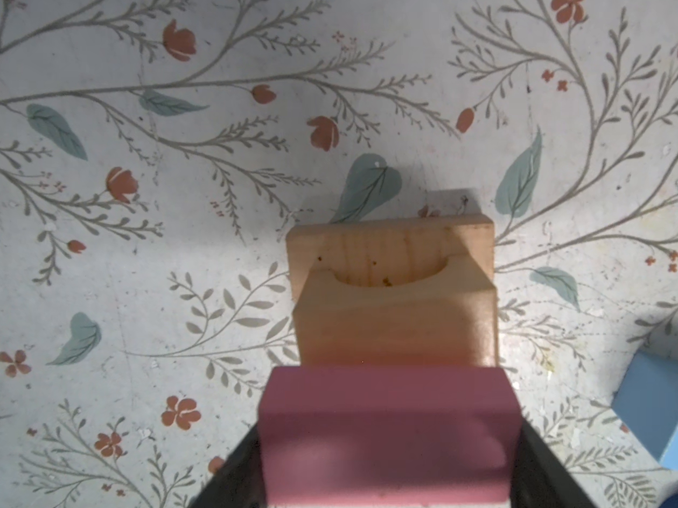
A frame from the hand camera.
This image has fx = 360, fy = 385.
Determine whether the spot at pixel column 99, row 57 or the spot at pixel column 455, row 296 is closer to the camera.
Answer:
spot at pixel column 455, row 296
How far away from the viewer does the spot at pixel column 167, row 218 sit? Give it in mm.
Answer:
149
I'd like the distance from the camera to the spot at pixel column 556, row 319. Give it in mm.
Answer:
146
